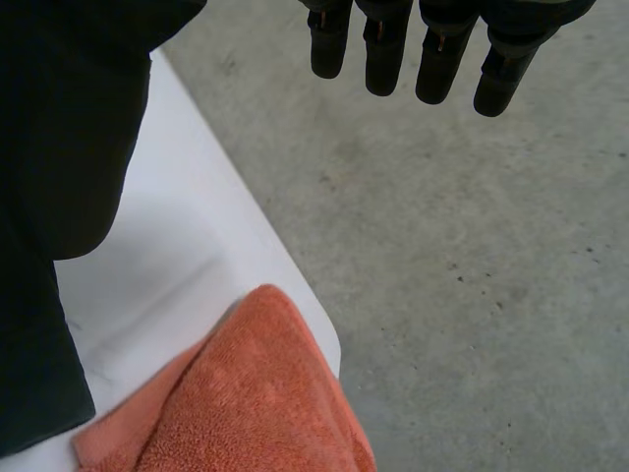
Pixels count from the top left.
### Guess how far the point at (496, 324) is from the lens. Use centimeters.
Maybe 59.5 cm.

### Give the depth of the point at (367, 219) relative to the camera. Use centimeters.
57.3 cm from the camera.

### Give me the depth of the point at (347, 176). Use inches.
Approximately 21.9 in.

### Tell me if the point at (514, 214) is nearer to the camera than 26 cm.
No.

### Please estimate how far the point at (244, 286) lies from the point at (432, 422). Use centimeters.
About 46.2 cm apart.

